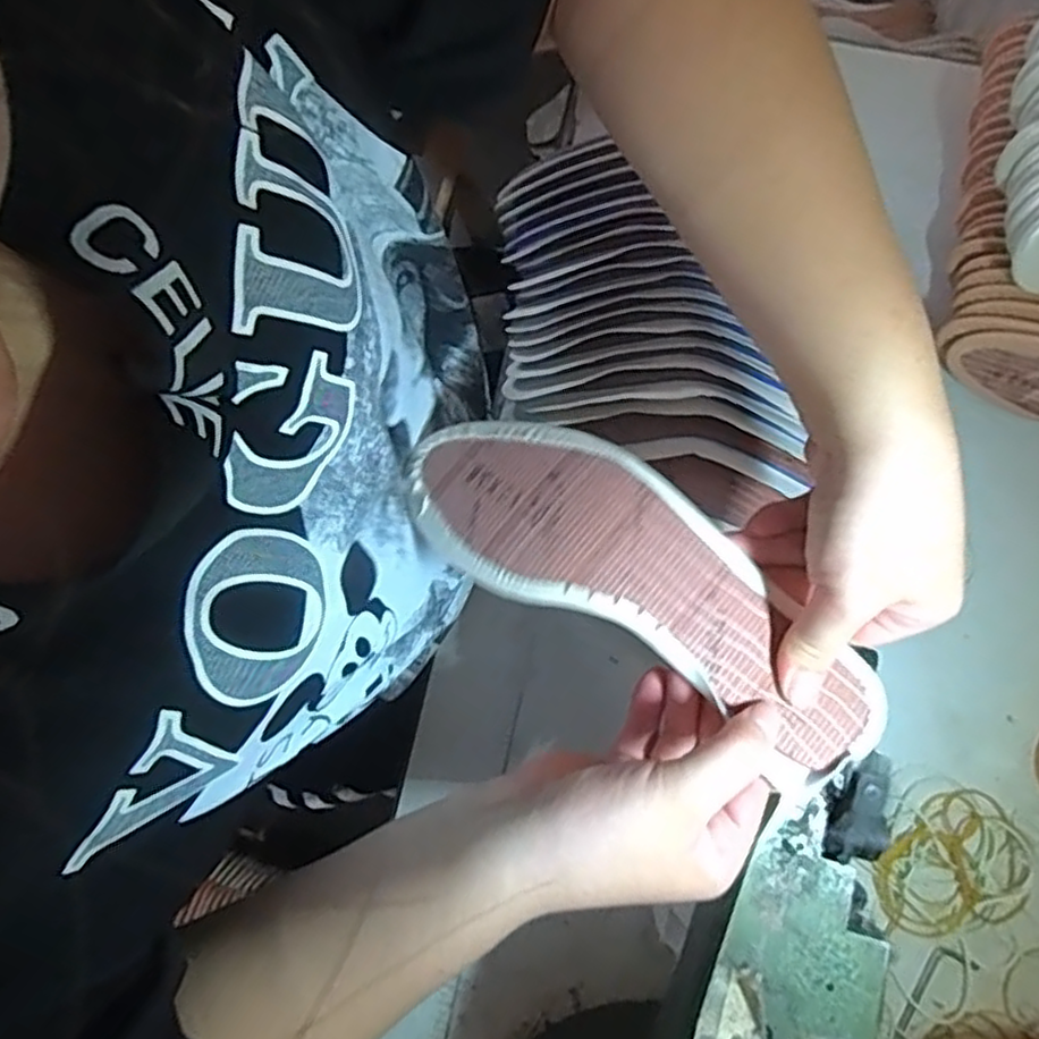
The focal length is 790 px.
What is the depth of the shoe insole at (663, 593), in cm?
34.7
